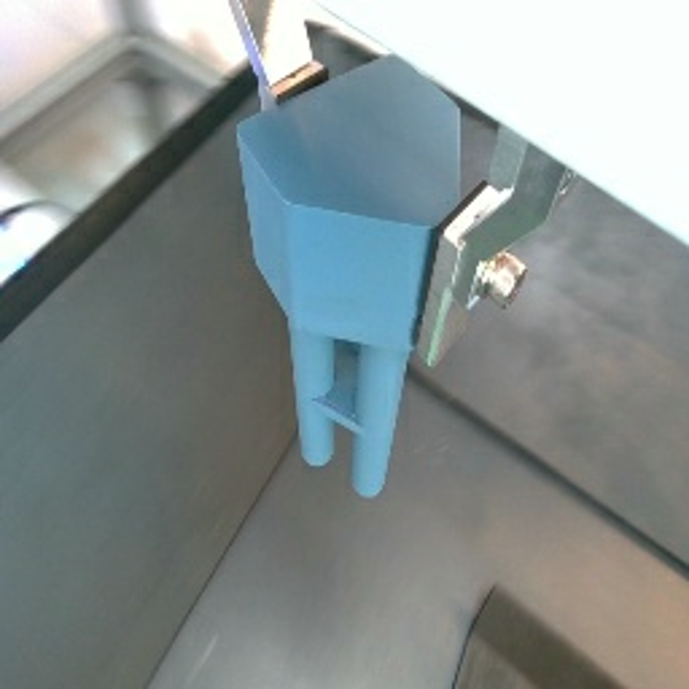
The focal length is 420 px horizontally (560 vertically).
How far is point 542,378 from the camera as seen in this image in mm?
415

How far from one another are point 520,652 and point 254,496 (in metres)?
0.247

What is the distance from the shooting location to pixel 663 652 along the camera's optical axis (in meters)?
0.364

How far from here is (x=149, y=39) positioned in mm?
782

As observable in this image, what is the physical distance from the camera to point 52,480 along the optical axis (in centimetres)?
28.4

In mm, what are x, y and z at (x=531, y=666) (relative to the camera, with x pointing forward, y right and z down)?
(340, 159, 195)

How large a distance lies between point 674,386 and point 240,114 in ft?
1.436

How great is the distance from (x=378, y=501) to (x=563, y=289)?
0.236 metres

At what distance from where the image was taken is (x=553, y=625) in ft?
1.205

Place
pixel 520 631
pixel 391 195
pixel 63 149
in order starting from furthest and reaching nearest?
pixel 63 149 → pixel 520 631 → pixel 391 195

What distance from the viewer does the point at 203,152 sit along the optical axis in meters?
0.355

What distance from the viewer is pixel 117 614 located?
12.24 inches

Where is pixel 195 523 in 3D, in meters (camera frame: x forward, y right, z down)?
(0.351, -0.118, 0.111)

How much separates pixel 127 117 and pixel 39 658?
2.047 ft

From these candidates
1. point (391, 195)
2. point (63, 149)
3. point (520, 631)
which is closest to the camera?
point (391, 195)

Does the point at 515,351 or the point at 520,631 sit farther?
the point at 515,351

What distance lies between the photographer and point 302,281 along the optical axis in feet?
0.492

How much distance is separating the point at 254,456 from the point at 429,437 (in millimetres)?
178

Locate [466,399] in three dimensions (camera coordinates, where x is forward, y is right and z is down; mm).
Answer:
(444, 137, 41)

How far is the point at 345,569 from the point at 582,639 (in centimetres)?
21.1

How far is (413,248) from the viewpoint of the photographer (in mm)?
136

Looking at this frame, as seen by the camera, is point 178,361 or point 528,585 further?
point 528,585

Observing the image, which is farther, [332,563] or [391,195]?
[332,563]
